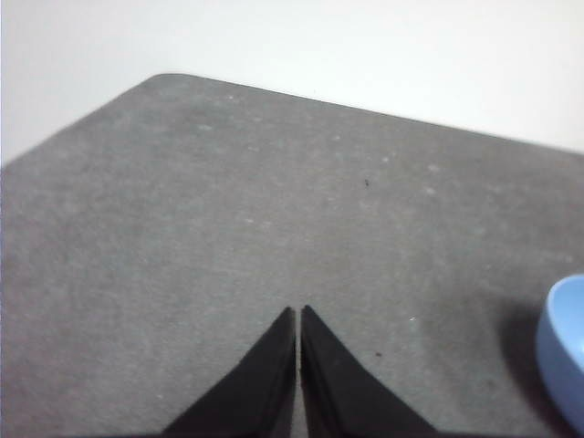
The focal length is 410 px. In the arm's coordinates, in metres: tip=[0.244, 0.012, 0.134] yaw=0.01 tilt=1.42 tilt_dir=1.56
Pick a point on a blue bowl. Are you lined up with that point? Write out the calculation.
Blue bowl: at (558, 374)
Where the gripper would land if it went straight down: below the image
Error right in the image: about 0.159 m
Error up in the image: about 0.067 m
Image right, in the arm's axes = (cos(yaw), sin(yaw)) = (cos(0.01), sin(0.01)) = (1.000, 0.010)
Image up, in the arm's axes = (-sin(yaw), cos(yaw)) = (-0.010, 1.000)
Move = error right * image right + error up * image up = 0.159 * (1.000, 0.010) + 0.067 * (-0.010, 1.000) = (0.158, 0.069) m
New position = tip + move = (0.244, 0.012) + (0.158, 0.069) = (0.402, 0.081) m
Distance to move = sqrt(0.158^2 + 0.069^2) = 0.172 m
Lined up (within 0.02 m)? 0.172 >= 0.02, so no
